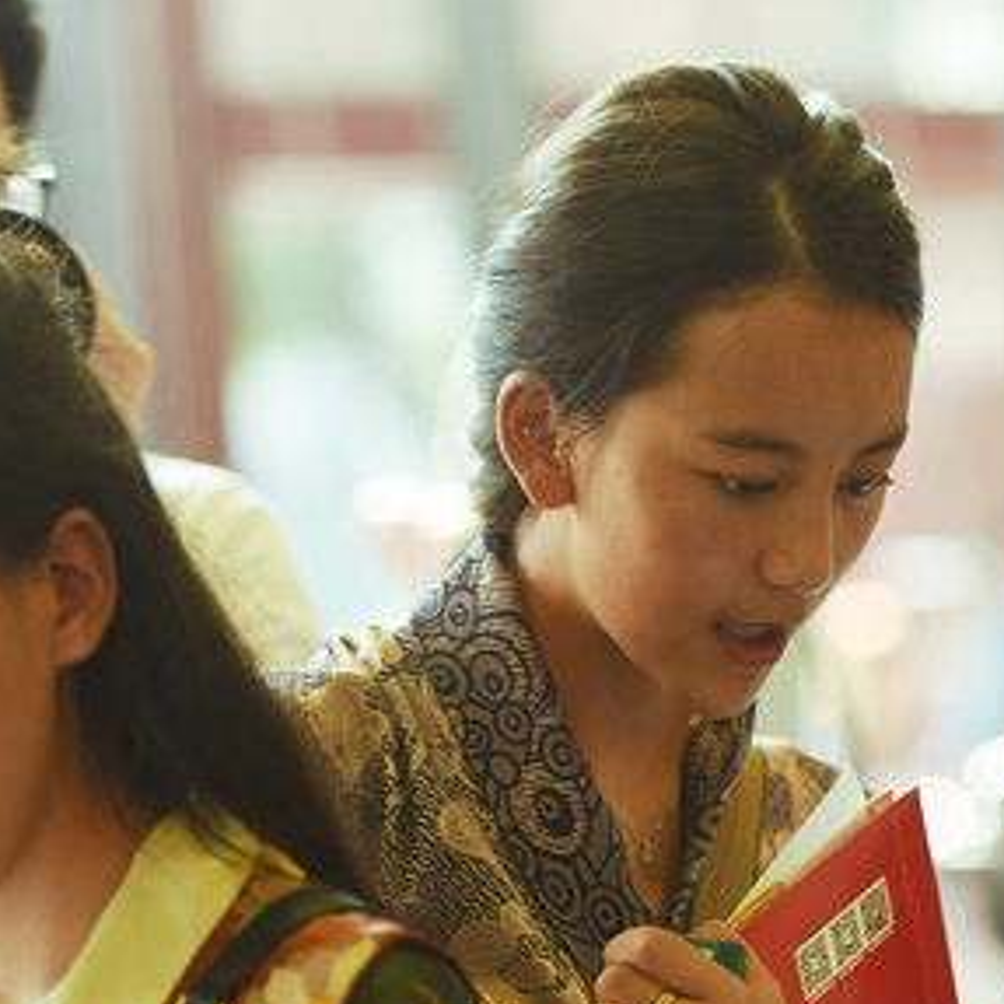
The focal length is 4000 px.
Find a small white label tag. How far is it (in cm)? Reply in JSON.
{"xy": [844, 942], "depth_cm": 136.8}
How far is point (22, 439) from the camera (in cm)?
117.1
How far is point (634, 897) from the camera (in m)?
1.452
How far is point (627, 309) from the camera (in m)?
1.422
